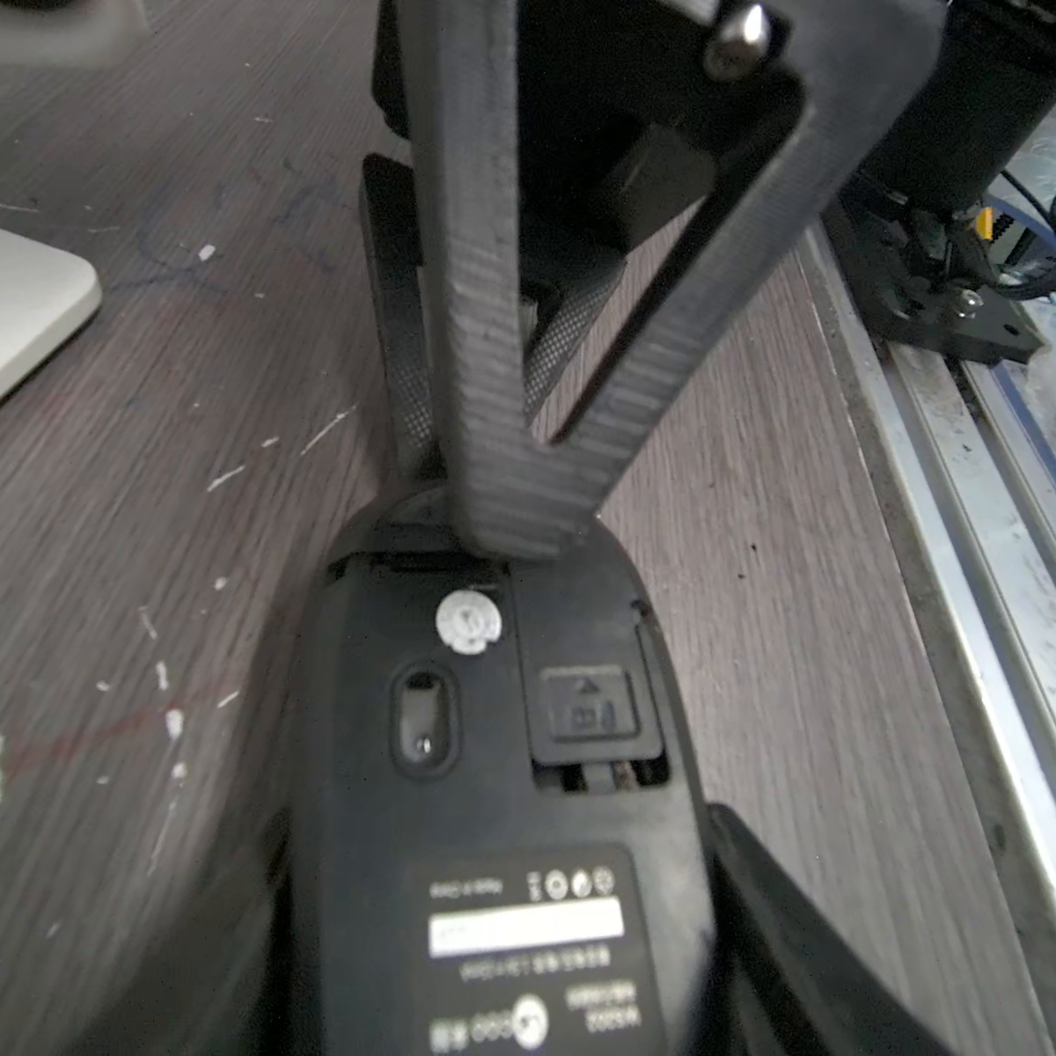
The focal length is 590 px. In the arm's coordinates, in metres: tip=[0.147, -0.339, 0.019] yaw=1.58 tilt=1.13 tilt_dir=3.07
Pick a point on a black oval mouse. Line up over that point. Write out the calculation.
Black oval mouse: pixel (481, 732)
Where the gripper would land: (492, 841)
Offset right in the picture: about -0.006 m
Offset up in the picture: about 0.007 m
Picture right, in the arm's axes = (cos(yaw), sin(yaw)) = (cos(1.58), sin(1.58)) = (-0.009, 1.000)
Picture up, in the arm's axes = (-sin(yaw), cos(yaw)) = (-1.000, -0.009)
Move = offset right * picture right + offset up * picture up = -0.006 * (-0.009, 1.000) + 0.007 * (-1.000, -0.009) = (-0.007, -0.006) m
Target = tip + move = (0.147, -0.339) + (-0.007, -0.006) = (0.140, -0.345) m
Length of the move = sqrt((-0.007)^2 + (-0.006)^2) = 0.009 m
Lined up before moving (within 0.02 m)? 0.009 < 0.02, so yes
